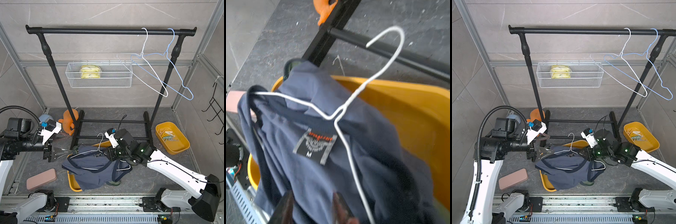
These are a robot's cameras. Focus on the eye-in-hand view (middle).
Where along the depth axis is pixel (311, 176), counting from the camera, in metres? 0.154 m.
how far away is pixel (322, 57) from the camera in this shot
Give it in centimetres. 37.5 cm.
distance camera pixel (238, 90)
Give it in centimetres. 46.9 cm.
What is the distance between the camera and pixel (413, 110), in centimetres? 26.9 cm.
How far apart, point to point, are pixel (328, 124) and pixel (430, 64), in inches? 9.2 in.
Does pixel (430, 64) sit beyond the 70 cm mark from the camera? No.
